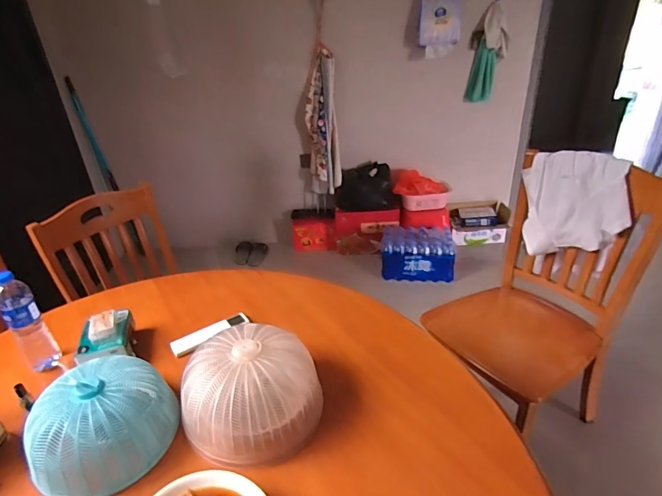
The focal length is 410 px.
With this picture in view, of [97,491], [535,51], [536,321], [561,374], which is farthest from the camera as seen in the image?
[535,51]

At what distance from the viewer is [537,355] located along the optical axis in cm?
135.8

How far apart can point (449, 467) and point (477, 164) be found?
2152mm

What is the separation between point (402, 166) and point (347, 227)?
546 mm

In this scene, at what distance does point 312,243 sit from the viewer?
259.3 centimetres

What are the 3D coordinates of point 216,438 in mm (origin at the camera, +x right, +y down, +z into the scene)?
(-178, 293, 618)

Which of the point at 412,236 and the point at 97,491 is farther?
the point at 412,236

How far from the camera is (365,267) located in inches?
98.51

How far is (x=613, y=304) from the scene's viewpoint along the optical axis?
1267mm

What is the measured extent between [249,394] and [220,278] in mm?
546

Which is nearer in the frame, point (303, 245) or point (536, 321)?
point (536, 321)

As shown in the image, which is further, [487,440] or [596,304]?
[596,304]

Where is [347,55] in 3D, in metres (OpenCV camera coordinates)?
(0.088, -1.083, 2.343)

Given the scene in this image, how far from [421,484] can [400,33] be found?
2.254 meters

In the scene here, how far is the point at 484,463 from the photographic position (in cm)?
63.1

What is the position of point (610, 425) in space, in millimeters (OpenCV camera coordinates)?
(1207, 775, 1937)

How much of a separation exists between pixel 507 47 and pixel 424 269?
1.205 metres

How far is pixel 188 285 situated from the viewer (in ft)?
3.574

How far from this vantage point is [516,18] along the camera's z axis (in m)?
2.137

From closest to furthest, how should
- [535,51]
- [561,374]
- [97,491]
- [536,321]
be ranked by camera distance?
[97,491], [561,374], [536,321], [535,51]

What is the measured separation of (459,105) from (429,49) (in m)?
0.397

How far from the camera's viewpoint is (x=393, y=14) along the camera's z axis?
222.6 centimetres

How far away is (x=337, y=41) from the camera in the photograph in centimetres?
230.0
